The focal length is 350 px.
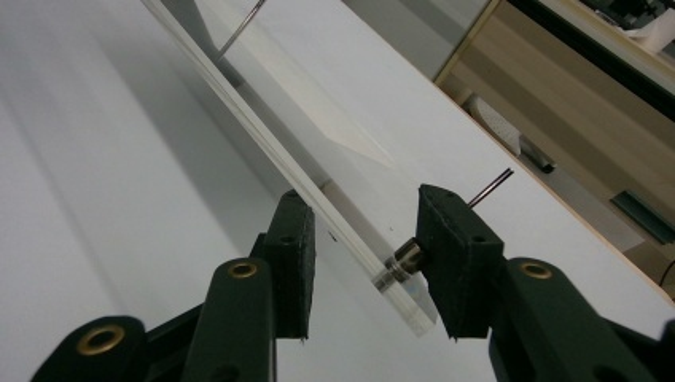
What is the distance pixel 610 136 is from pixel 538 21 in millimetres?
542

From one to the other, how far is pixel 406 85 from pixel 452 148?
11.6 cm

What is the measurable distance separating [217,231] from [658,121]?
1.42 meters

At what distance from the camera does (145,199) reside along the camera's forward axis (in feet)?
0.65

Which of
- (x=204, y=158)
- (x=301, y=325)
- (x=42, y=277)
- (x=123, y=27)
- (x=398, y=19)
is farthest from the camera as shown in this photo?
(x=398, y=19)

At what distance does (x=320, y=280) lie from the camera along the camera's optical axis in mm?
211

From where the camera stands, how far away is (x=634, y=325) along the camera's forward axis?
12.67 inches

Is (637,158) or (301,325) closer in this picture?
(301,325)

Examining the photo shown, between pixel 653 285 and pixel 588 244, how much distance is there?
8.7cm

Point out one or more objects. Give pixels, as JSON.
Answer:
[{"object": "small metal stud", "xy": [403, 261]}]

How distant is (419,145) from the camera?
1.201ft

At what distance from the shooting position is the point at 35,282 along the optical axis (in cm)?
15.4

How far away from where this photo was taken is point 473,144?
423 millimetres

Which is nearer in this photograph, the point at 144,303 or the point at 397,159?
the point at 144,303

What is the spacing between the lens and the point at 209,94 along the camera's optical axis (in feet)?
0.91

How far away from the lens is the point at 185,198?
0.21m

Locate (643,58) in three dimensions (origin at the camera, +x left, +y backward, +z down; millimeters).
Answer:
(-913, -1024, -395)

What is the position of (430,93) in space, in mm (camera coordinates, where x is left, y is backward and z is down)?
(-126, -467, -132)
